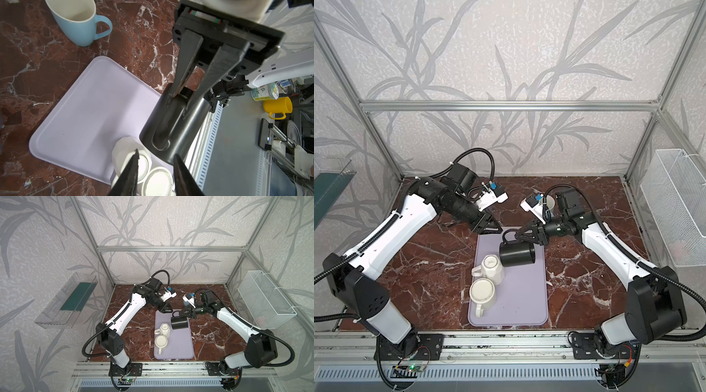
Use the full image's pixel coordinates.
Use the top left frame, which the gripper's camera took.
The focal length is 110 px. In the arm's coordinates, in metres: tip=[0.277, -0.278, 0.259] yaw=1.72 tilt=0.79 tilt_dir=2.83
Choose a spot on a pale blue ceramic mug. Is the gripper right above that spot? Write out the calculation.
Pale blue ceramic mug: pixel (76, 22)
Going straight down, the gripper lands at: (121, 135)
Gap right in the image: about -0.112 m
Gap up in the image: about 0.211 m
Image right, in the arm's axes = (cos(yaw), sin(yaw)) = (cos(1.72), sin(1.72)) = (-0.149, 0.989)
Image up, in the arm's axes = (-sin(yaw), cos(yaw)) = (-0.989, -0.149)
Move = gap right * image right + gap up * image up = -0.112 * (-0.149, 0.989) + 0.211 * (-0.989, -0.149) = (-0.192, -0.142) m
Target = tip + move = (0.277, -0.278) + (-0.192, -0.142) = (0.085, -0.420) m
Distance to move = sqrt((-0.192)^2 + (-0.142)^2) = 0.239 m
Lined up (within 0.02 m)? 0.239 >= 0.02, so no
